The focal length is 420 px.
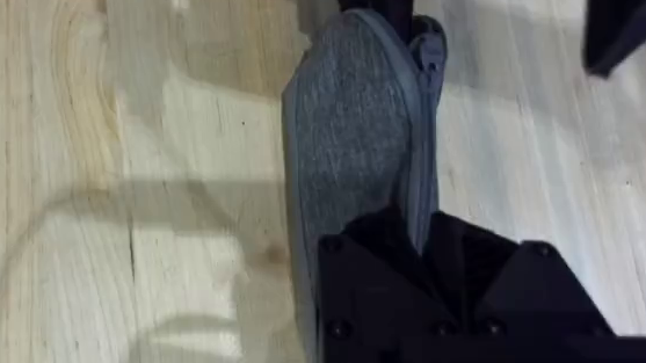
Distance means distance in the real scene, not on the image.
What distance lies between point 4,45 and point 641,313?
1.495 ft

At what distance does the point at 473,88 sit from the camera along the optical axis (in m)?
0.306

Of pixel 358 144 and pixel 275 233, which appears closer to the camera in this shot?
pixel 358 144

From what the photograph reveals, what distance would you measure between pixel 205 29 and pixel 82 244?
15.3 centimetres

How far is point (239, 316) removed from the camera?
0.827ft

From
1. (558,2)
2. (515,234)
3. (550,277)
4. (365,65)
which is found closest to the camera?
(550,277)

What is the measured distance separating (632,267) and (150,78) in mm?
356

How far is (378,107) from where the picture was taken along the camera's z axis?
0.212 m

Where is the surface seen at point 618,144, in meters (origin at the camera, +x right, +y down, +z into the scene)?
(0.220, -0.028, 0.323)

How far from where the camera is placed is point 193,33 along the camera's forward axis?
27.2 cm

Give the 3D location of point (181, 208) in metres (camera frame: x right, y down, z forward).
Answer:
(-0.086, 0.016, 0.255)

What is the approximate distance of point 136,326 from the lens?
240 mm

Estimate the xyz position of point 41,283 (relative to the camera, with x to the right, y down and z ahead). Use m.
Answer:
(-0.160, 0.058, 0.234)

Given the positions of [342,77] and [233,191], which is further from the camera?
[233,191]

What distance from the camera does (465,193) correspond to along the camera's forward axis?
0.293 metres

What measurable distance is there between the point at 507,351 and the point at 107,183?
0.764 feet

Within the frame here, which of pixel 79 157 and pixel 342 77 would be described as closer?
pixel 342 77

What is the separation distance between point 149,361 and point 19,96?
174mm

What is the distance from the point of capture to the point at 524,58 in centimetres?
31.8

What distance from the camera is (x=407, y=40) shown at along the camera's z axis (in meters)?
0.217

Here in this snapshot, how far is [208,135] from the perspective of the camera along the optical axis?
264 millimetres

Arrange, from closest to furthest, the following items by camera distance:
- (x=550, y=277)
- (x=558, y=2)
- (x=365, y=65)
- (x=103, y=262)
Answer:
1. (x=550, y=277)
2. (x=365, y=65)
3. (x=103, y=262)
4. (x=558, y=2)

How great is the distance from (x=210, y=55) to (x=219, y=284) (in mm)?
146
